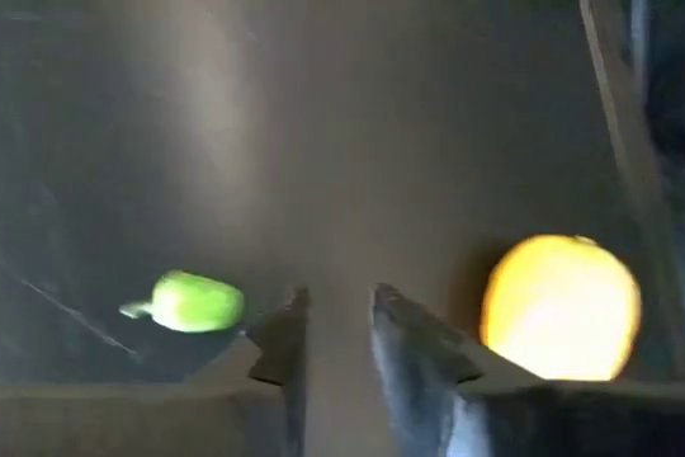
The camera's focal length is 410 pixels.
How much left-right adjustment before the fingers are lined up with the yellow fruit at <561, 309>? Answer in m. 0.098 m to the right.
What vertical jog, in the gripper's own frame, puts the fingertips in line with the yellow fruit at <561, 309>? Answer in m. 0.035 m down.
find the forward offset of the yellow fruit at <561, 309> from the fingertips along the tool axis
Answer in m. 0.056 m.
